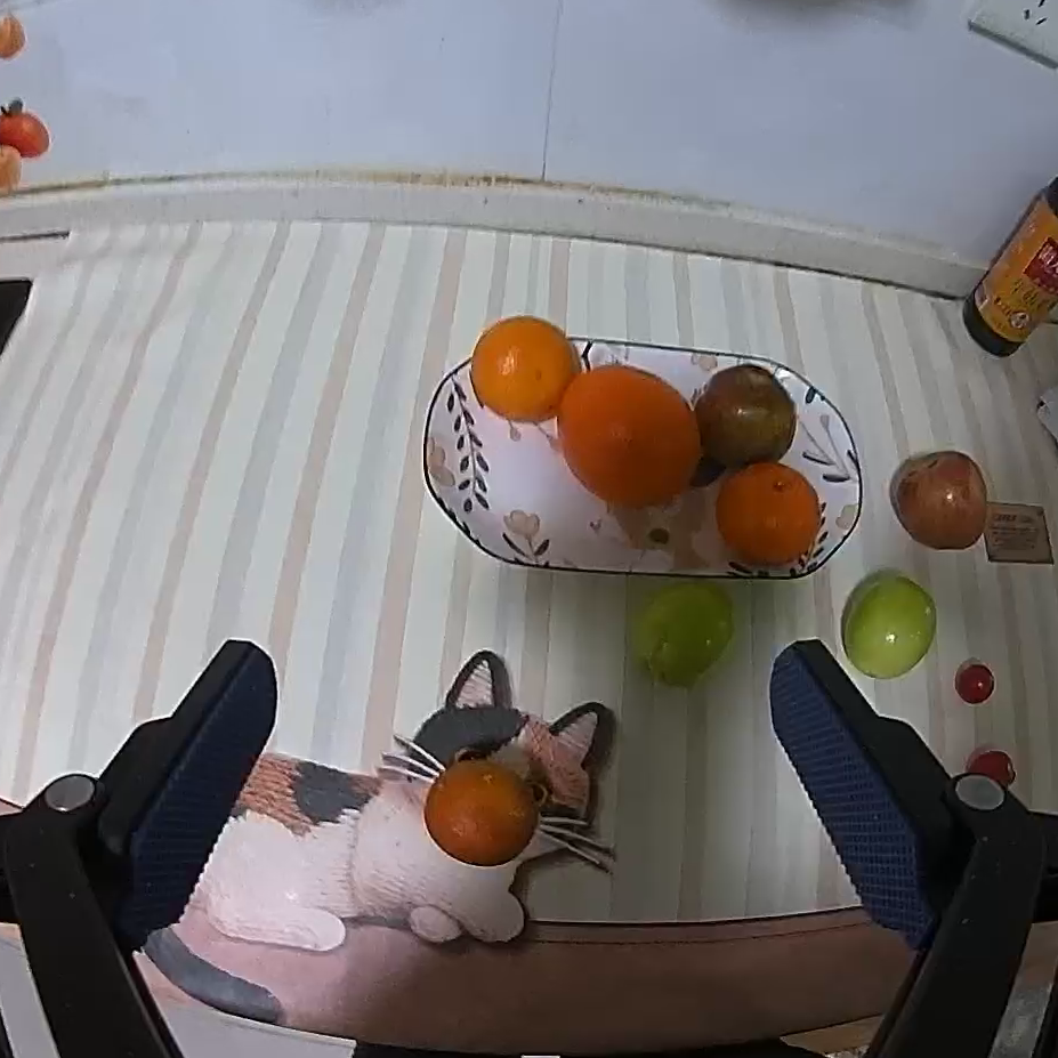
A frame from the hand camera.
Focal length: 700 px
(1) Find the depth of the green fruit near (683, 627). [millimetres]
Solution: 338
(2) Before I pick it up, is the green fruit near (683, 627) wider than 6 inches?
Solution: no
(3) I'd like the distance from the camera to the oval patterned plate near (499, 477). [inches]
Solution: 16.4
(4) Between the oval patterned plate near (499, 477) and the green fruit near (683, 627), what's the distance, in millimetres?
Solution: 143
